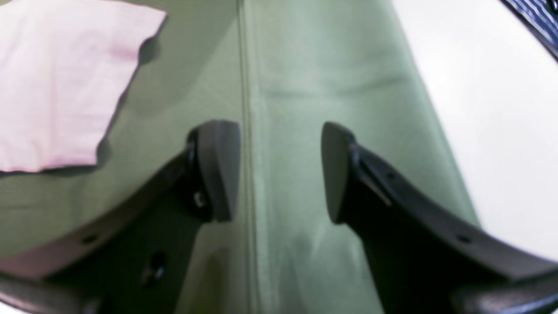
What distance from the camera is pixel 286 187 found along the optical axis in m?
0.192

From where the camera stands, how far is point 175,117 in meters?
0.209

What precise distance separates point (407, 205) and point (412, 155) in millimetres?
160

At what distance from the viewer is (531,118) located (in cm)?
22.7

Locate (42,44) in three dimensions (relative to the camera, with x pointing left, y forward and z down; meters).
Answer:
(0.227, 0.225, -0.108)

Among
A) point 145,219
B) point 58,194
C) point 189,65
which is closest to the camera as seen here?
point 145,219

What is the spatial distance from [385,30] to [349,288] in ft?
0.820

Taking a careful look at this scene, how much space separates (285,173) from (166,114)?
11.6cm

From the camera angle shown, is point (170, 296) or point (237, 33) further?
point (237, 33)

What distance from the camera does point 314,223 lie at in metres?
0.183

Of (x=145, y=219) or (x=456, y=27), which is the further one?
(x=456, y=27)

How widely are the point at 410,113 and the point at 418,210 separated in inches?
7.24

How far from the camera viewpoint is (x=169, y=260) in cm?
7.6

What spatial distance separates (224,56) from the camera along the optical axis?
235 millimetres

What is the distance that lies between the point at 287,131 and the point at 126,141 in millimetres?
135

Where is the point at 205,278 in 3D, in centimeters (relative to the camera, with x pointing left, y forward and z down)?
(5.1, 16.6, 8.4)

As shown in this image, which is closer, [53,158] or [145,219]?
[145,219]

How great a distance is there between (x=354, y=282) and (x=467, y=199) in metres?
0.115

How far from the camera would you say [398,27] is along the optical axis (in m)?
0.254

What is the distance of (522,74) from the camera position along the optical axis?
247 millimetres

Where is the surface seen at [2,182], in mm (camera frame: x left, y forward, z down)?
(213, 179, 19)

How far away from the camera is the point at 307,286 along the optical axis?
168 mm

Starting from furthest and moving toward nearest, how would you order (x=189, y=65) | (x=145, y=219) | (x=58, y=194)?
1. (x=189, y=65)
2. (x=58, y=194)
3. (x=145, y=219)
